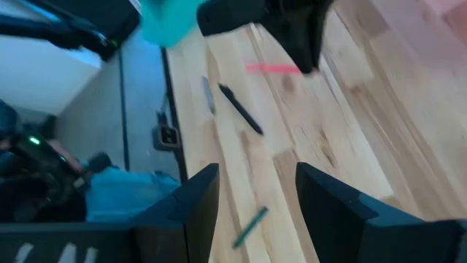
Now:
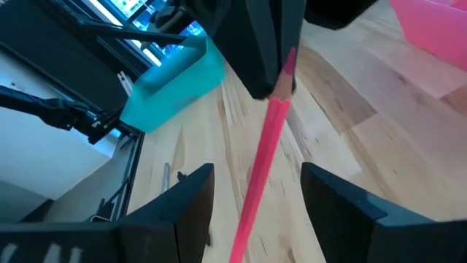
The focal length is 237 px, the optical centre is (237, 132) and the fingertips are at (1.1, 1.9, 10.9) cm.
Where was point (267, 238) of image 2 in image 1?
[305, 127]
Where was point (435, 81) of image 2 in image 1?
out of view
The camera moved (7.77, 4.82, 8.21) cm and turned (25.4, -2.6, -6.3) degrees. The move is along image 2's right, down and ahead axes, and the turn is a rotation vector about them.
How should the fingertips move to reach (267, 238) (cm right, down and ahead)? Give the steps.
In image 1: (305, 127)
Lens distortion: small
Corrected for the turn = (305, 127) rotated by (-25.4, 2.6, 6.3) degrees = (319, 249)
Disparity in x = 319 - 267 = 52 px
Pixels from centre = 319 - 237 = 82 px
Depth = (focal length × move right - pixels from centre × move ahead) / disparity = (237 × 7.77 - 82 × 8.21) / 52 = (1841.49 - 673.22) / 52 = 1168.27 / 52 = 22.5 cm
Right of the camera = (x - centre x) × depth / focal length = (267 - 237) × 22.5 / 237 = 2.8 cm
Down from the camera = (y - centre y) × depth / focal length = (238 - 132) × 22.5 / 237 = 10.1 cm
Offset = (right, down, depth) - fingertips = (2.8, 10.1, 22.5) - (1.1, 1.9, 10.9) = (1.7, 8.2, 11.6) cm
Would closing now pinch that exact spot? no
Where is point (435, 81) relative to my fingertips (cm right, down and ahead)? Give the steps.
In image 1: out of view, so can't triangulate
Depth by eye ≈ 22.3 cm
Right of the camera ≈ 18.9 cm
Down from the camera ≈ -4.9 cm
Offset = (right, down, depth) - fingertips = (18.9, -4.9, 22.3) - (1.1, 1.9, 10.9) = (17.8, -6.8, 11.4) cm
Would closing now pinch that exact spot? no
